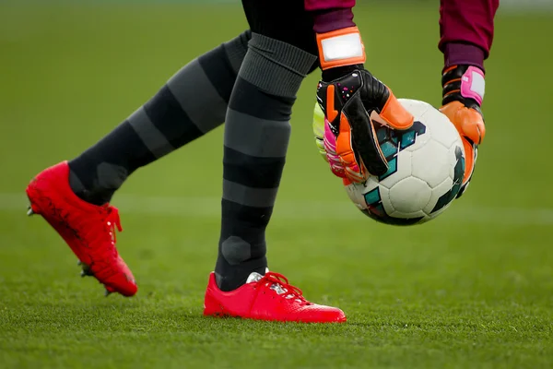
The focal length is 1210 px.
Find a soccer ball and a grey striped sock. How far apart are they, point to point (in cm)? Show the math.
Soccer ball: pixel (414, 170), depth ~ 208.7 cm
Grey striped sock: pixel (255, 152), depth ~ 221.1 cm
Difference across the image ~ 27.7 cm
Depth difference = 221.1 - 208.7 = 12.4 cm
Distance = sqrt(difference across the image**2 + depth difference**2) = sqrt(27.7**2 + 12.4**2) = 30.3 cm
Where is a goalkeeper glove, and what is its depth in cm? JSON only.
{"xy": [352, 108], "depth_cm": 196.6}
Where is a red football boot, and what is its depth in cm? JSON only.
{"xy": [266, 302], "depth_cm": 219.8}
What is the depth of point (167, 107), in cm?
239.8
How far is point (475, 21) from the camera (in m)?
2.222
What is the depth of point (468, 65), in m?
2.224
